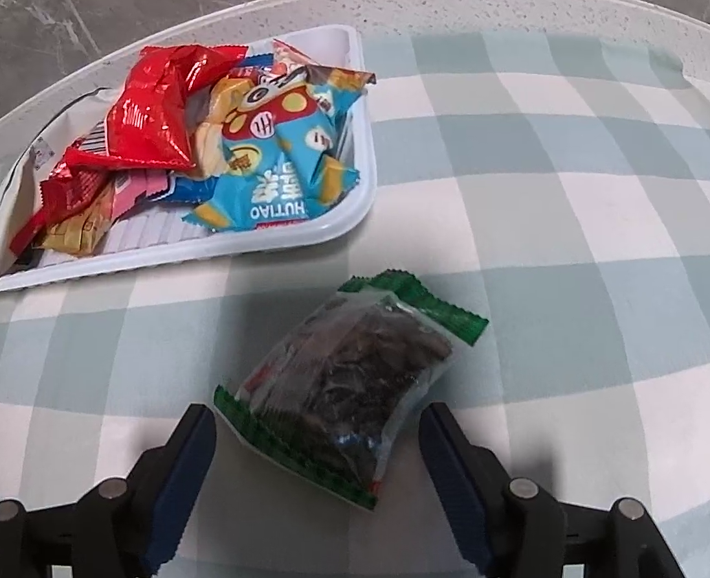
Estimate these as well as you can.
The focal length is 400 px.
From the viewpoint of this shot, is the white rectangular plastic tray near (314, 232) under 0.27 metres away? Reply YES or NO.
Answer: YES
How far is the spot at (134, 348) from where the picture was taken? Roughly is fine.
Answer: Roughly 0.15 metres from the viewpoint.
